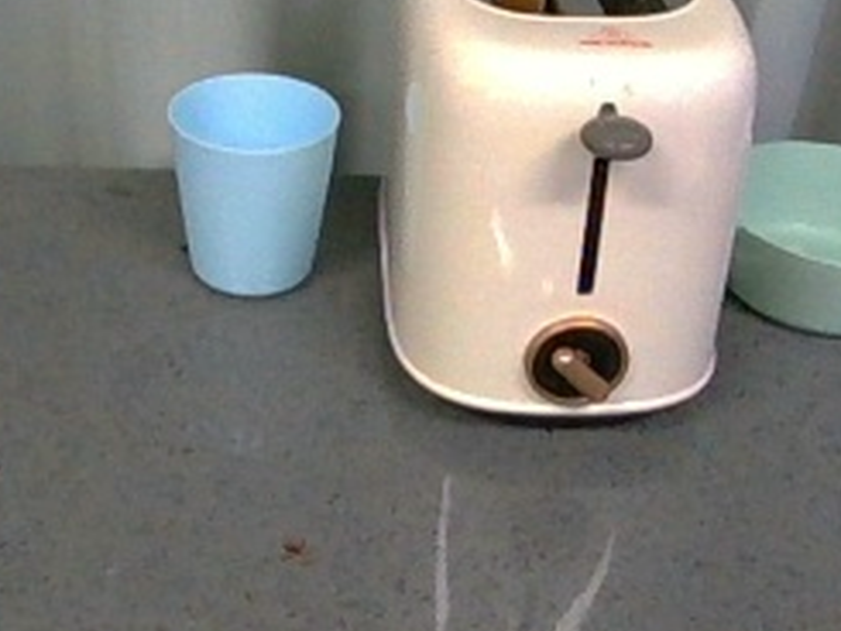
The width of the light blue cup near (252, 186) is 0.066 m.
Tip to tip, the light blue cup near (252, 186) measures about 0.106 m.
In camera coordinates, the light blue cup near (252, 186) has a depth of 0.607 m.
